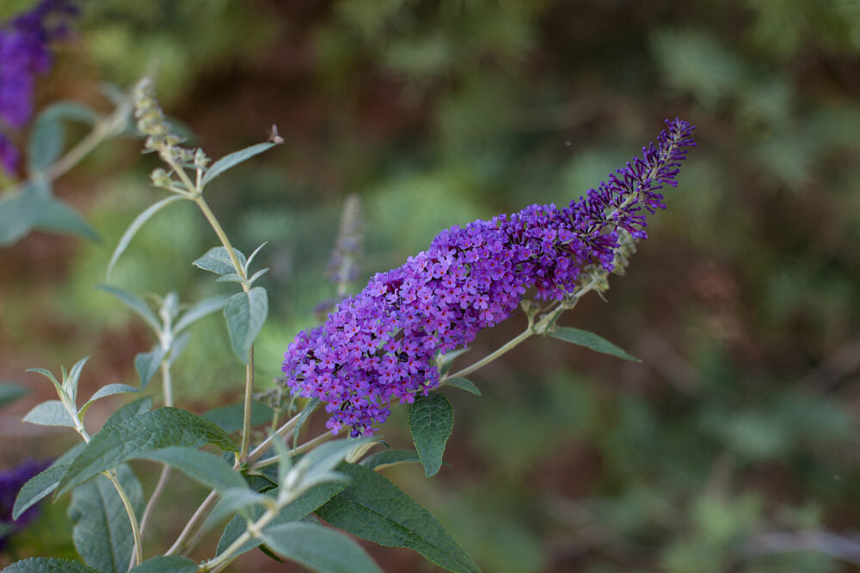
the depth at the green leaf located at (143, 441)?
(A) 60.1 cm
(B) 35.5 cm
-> (B)
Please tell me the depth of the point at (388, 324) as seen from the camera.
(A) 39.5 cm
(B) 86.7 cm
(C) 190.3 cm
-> (A)
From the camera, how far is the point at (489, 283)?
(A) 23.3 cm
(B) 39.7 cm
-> (B)
